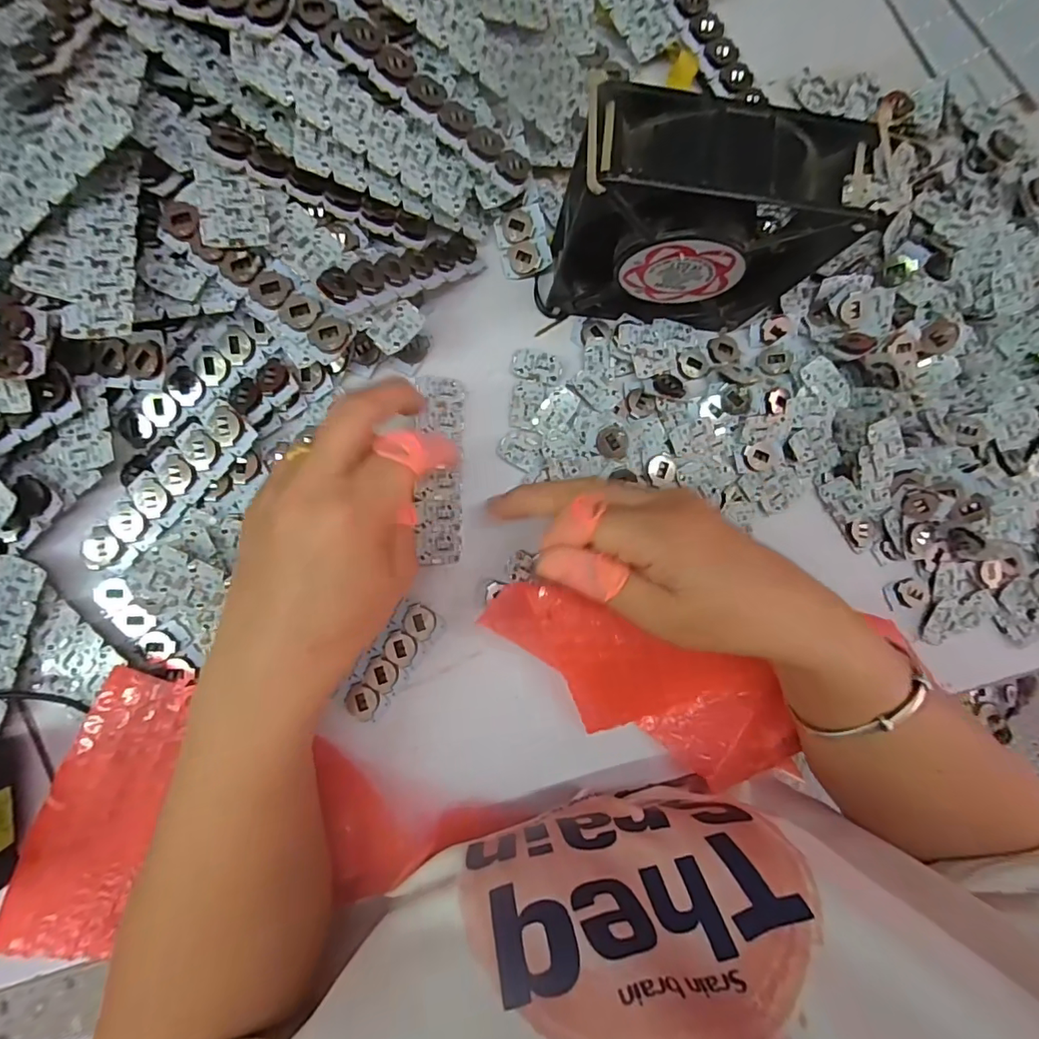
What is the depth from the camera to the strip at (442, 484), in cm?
29.1
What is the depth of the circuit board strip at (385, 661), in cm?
28.6
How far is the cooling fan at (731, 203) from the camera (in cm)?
24.3
